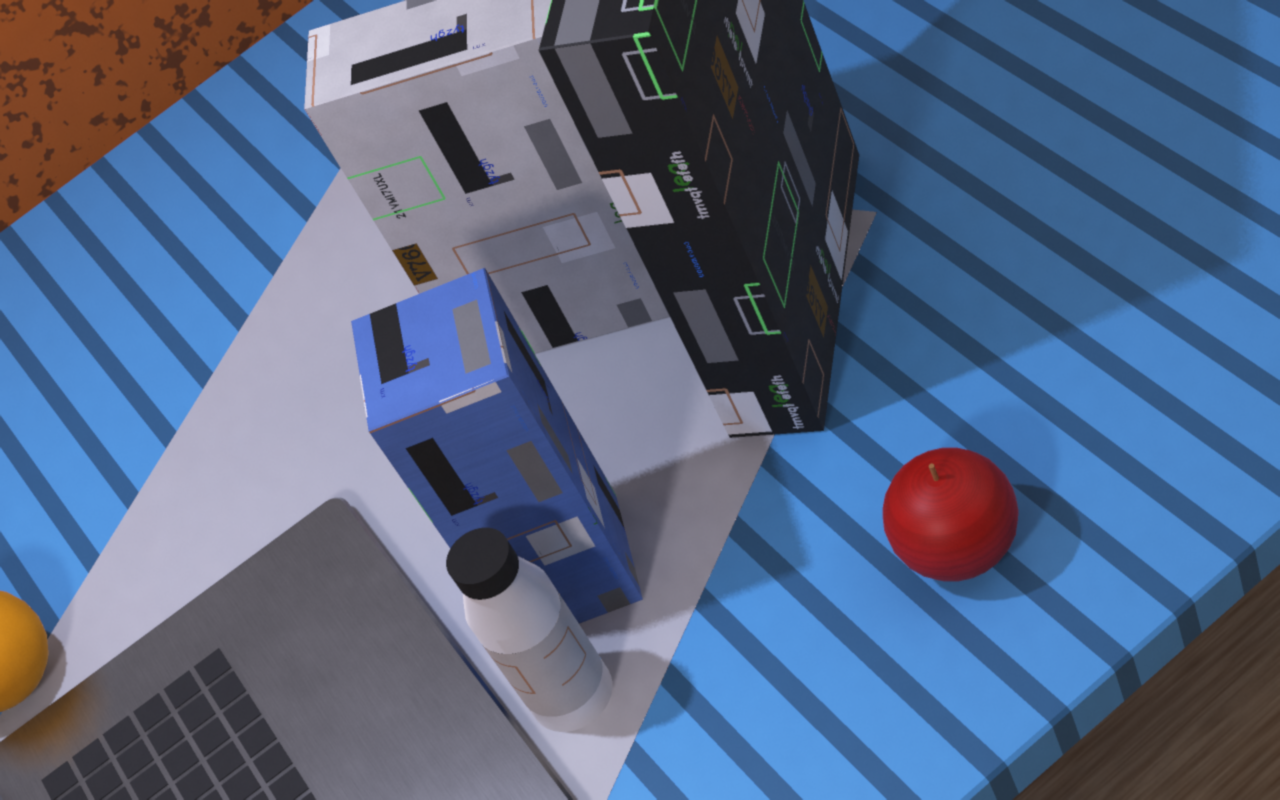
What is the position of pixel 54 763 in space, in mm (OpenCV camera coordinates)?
(-301, 187, 1125)

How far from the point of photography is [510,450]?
0.983 meters

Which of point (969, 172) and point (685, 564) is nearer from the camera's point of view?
point (685, 564)

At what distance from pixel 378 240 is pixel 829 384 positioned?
32.6 cm

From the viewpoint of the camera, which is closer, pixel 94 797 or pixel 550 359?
pixel 94 797

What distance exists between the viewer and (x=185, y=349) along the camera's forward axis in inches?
51.46

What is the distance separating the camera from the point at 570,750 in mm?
1041

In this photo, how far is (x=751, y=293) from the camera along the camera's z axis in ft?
3.379

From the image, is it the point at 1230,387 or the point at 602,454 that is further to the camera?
the point at 602,454

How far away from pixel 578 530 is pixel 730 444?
0.125 meters

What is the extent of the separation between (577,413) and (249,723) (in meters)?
0.236

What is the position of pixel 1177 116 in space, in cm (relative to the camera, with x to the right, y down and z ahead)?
(28.5, -15.0, 116.3)

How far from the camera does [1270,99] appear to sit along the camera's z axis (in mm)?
1149

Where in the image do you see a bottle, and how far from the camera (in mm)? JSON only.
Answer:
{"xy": [529, 631], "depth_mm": 986}

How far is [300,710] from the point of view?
43.07 inches

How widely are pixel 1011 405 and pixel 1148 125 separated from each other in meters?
0.192

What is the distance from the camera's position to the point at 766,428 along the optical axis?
1115 millimetres

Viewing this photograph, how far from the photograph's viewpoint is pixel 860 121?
4.063 ft
